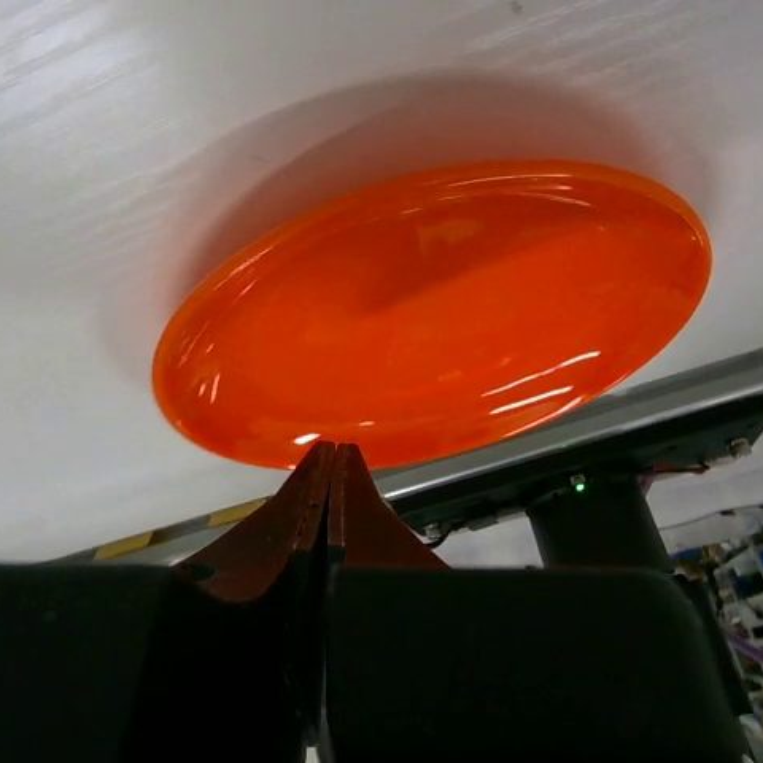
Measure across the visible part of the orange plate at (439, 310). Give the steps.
Physical span ≈ 13.4 cm
Opposite edges: (156, 391), (706, 237)
Span in the image = √((706 - 156)² + (391 - 237)²) = 571 px
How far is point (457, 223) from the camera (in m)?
0.14
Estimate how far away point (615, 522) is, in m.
0.31
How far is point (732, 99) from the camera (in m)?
0.13
